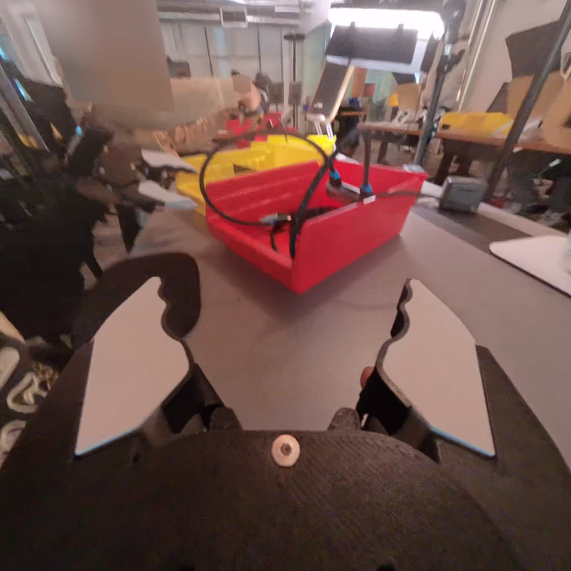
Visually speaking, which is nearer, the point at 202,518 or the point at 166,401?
the point at 202,518

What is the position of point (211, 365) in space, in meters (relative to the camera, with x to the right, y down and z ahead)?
(-0.070, 0.075, 0.227)

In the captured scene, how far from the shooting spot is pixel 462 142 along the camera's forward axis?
184.7 centimetres

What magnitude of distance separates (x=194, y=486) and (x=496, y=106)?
4.17 meters

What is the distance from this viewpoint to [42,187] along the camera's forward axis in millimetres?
570

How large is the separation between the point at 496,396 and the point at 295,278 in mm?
223

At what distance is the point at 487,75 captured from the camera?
156.72 inches

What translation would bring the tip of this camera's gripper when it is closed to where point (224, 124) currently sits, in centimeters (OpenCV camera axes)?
(-31.7, -82.8, 109.7)

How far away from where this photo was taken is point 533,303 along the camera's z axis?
288mm

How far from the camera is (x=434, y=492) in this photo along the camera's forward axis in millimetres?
44

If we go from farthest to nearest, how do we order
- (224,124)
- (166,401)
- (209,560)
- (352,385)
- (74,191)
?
(224,124) → (74,191) → (352,385) → (166,401) → (209,560)

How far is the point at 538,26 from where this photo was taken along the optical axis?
118.6cm

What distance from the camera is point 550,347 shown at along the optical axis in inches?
9.34

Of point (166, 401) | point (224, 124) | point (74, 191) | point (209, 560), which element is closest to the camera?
point (209, 560)

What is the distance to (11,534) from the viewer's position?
4.2 cm

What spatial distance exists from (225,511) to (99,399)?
0.147 feet

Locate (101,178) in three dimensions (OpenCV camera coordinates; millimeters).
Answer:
(-269, -157, 351)

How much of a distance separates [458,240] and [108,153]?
58.5 centimetres

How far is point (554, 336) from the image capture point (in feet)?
0.81

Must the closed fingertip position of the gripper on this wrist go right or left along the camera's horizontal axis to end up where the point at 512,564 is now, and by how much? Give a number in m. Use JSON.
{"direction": "right", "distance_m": 0.036}

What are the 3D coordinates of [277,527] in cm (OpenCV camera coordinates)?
(-0.1, 4.1, 4.0)

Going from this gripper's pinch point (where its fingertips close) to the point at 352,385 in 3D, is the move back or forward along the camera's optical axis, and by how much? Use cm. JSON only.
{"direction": "forward", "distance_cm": 6.4}

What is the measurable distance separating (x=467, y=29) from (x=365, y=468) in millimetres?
6714

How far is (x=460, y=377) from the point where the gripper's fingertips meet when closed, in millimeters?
97

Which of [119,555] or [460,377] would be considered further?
[460,377]

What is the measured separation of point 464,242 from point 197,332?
17.72 inches

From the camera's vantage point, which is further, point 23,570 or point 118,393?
point 118,393
